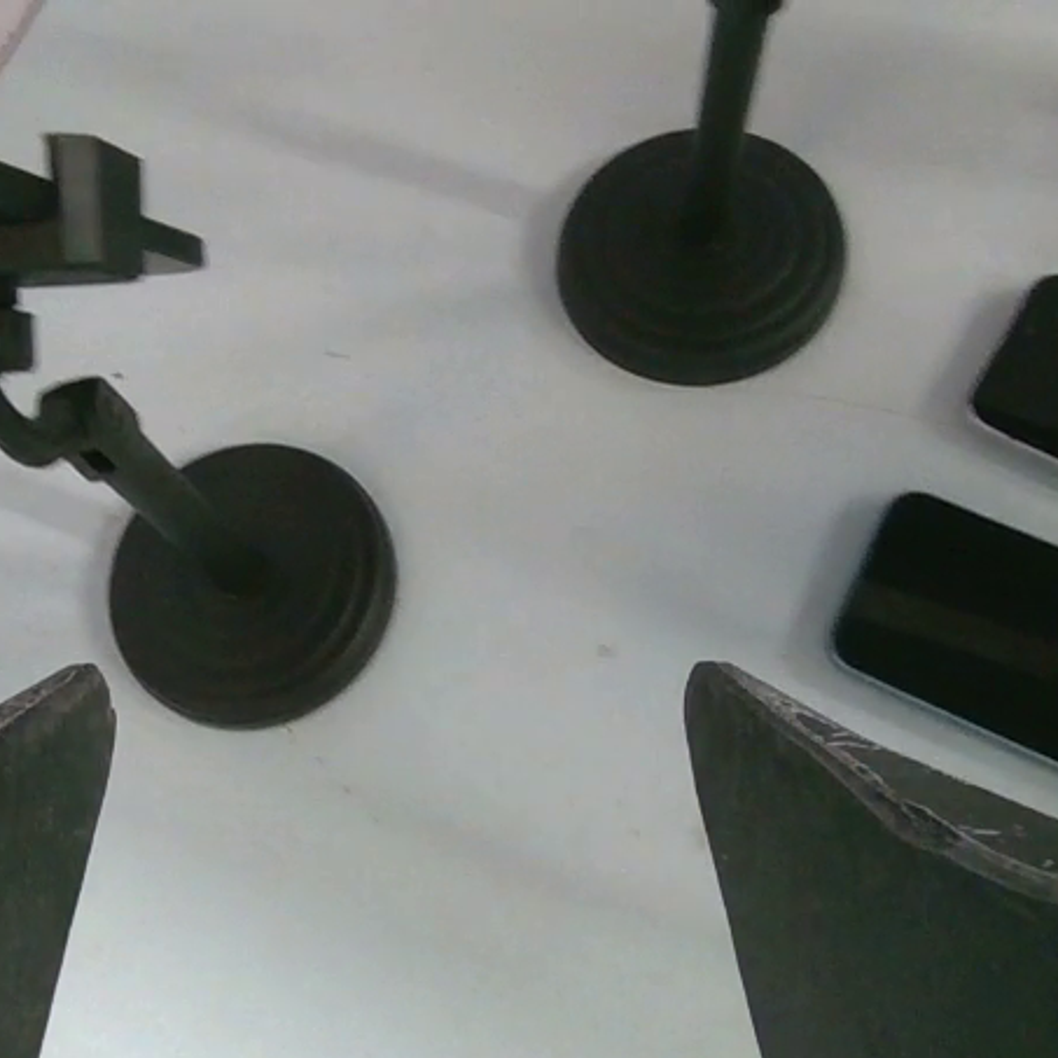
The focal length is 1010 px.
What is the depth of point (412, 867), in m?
0.352
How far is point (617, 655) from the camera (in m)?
0.364
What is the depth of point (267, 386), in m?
0.427
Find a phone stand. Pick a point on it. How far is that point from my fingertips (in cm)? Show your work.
Where the fingertips would meet: pixel (387, 682), depth ≈ 14.9 cm
Phone stand: pixel (704, 232), depth ≈ 38.7 cm
Ahead = object depth - fingertip depth = 38.7 - 14.9 = 23.8 cm
Right of the fingertips ≈ 11.8 cm
Down from the fingertips ≈ -14.5 cm
Straight-line distance = sqrt(ahead^2 + right^2 + down^2) = sqrt(23.8^2 + 11.8^2 + (-14.5)^2) = 30.3 cm
